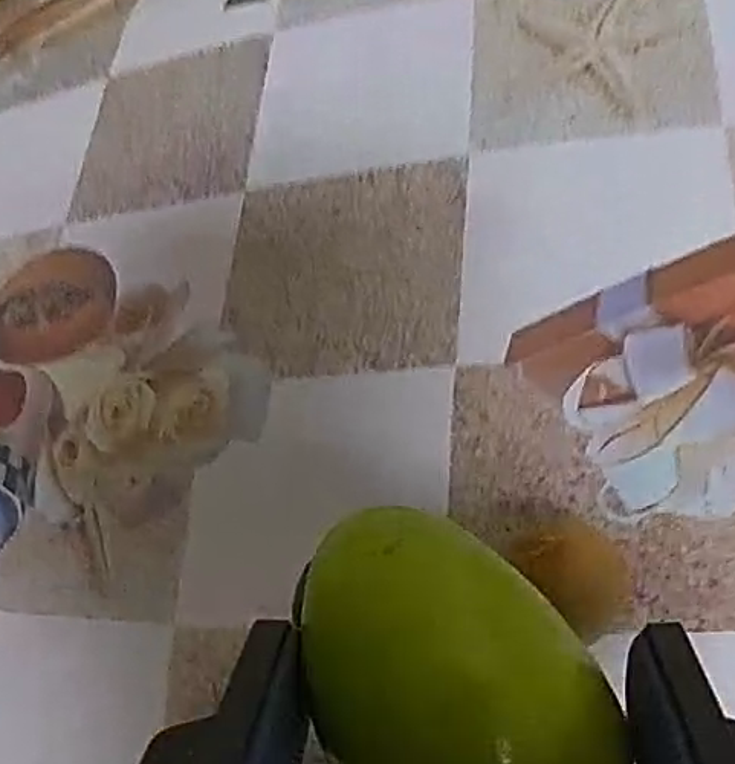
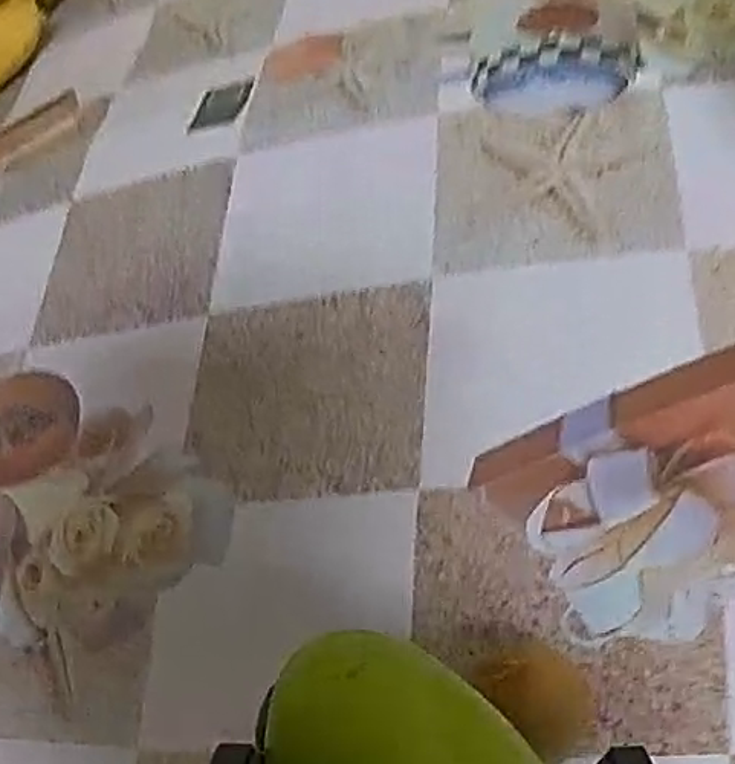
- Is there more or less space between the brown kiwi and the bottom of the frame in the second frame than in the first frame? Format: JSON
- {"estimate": "less"}
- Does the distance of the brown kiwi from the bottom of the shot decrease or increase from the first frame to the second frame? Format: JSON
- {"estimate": "decrease"}
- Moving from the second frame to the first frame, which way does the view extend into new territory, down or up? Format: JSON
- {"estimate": "down"}
